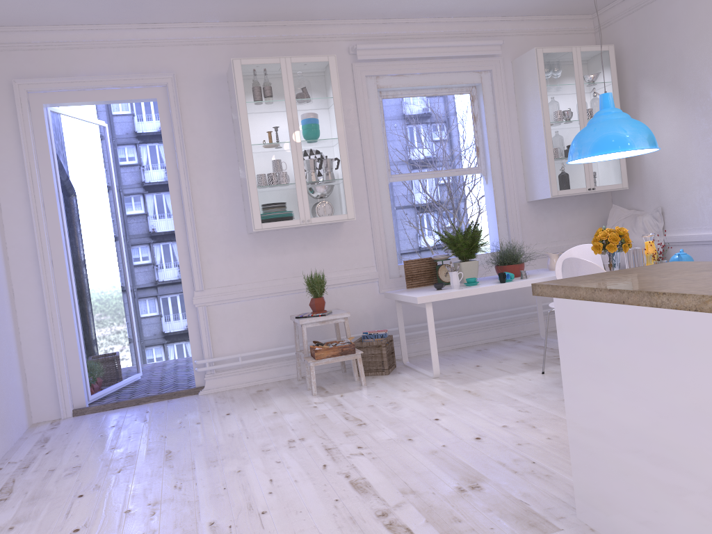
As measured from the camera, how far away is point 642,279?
78.6 inches

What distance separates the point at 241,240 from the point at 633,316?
12.2 ft

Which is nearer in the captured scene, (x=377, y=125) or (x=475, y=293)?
(x=475, y=293)

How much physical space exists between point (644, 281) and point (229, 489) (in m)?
2.02

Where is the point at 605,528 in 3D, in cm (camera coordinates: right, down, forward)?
(83, 87, 205)

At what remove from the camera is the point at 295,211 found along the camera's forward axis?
478 centimetres

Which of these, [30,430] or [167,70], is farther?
[167,70]

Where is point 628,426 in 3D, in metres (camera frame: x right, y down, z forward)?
(0.83, 0.49, 1.88)

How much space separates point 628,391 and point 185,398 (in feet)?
12.4

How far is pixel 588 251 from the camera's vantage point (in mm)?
4487

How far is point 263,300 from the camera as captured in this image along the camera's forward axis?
5116mm

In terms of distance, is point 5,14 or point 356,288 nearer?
point 5,14

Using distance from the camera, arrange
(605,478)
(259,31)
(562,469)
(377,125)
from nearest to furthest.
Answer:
(605,478) → (562,469) → (259,31) → (377,125)

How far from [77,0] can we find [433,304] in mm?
3631

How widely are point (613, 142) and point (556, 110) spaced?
1.80m

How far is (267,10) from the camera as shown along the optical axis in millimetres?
4789

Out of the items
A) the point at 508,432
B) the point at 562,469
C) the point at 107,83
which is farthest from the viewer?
the point at 107,83

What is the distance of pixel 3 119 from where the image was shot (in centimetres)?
456

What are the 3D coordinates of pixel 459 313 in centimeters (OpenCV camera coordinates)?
(94, 42, 561)

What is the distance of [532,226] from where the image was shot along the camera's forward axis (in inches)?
229

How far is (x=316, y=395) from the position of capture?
14.5 feet

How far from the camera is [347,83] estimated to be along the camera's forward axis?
529cm

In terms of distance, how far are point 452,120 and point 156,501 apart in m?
4.20
